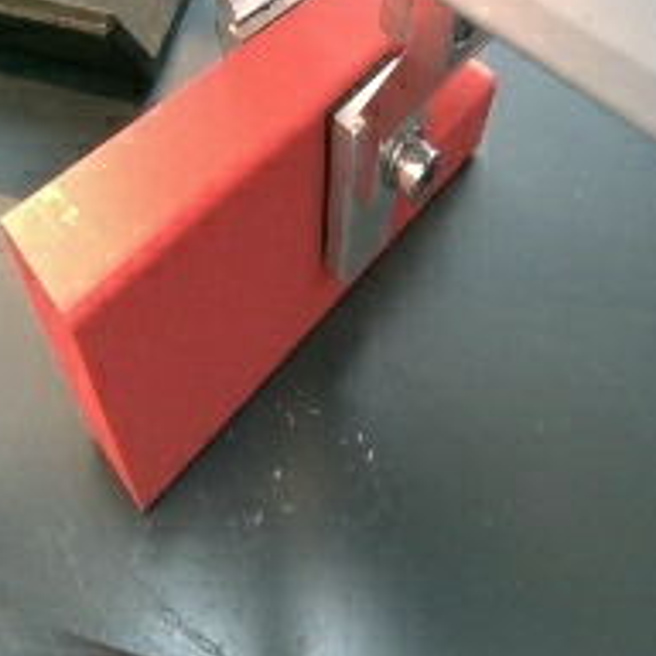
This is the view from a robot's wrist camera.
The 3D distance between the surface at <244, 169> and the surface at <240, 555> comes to 71 millimetres.
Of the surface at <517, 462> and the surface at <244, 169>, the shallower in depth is the surface at <244, 169>.
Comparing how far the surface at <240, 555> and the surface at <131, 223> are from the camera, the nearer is the surface at <131, 223>.
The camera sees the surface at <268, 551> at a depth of 133 millimetres.
